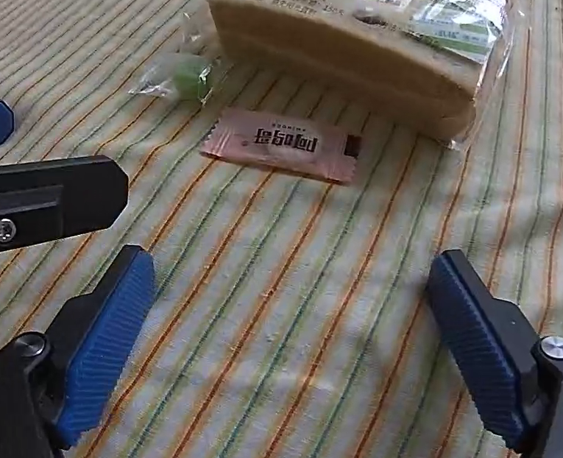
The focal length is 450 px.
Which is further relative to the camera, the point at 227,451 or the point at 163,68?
the point at 163,68

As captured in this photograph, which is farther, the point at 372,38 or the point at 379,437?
the point at 372,38

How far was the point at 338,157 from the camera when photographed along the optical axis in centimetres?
14.0

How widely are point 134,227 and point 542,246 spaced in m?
0.121

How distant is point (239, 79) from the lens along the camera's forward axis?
160 millimetres

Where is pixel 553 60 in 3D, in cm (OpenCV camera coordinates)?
(12.0, -6.8, 16.3)

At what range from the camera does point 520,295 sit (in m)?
0.113

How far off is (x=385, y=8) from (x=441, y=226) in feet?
0.233

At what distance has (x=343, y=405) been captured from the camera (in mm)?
103

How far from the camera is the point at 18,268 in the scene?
0.122m

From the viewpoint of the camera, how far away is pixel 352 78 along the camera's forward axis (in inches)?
5.58

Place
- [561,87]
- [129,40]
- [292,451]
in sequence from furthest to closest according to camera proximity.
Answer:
[129,40]
[561,87]
[292,451]

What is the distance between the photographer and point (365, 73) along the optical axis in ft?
0.450

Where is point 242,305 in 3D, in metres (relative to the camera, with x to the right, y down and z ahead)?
(-0.010, 0.020, 0.117)

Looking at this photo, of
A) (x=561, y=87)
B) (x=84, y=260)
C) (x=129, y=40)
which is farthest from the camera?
(x=129, y=40)

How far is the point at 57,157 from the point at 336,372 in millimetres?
113

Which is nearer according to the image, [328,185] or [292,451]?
[292,451]

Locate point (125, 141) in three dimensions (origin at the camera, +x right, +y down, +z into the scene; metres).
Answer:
(-0.053, -0.028, 0.145)

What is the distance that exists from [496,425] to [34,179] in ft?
0.348

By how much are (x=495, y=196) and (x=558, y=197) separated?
0.023 m

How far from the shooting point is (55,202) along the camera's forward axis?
88 mm

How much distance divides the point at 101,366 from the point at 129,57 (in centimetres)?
13.5

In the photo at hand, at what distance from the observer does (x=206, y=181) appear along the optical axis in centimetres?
13.6
